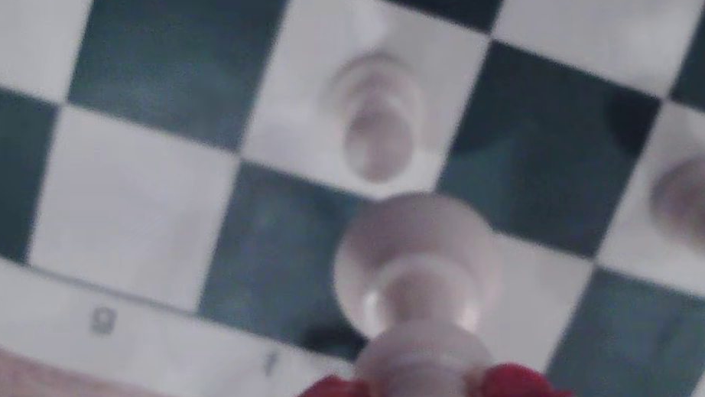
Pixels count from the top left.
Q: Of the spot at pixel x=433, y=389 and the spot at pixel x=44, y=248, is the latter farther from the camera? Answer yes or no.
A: yes
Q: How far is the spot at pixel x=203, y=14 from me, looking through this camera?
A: approximately 16.7 cm
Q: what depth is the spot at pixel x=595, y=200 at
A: approximately 18.0 cm
